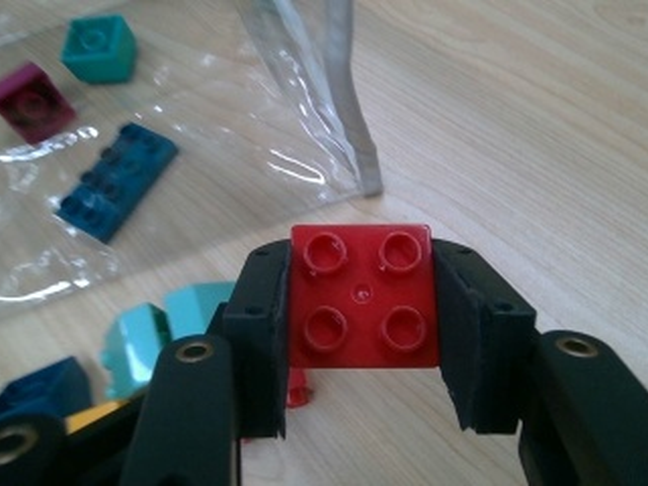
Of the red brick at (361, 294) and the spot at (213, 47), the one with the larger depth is the spot at (213, 47).
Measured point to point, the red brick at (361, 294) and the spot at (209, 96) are 8 in apart.
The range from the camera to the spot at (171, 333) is 7 in.
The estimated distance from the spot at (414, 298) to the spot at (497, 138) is 6 in.
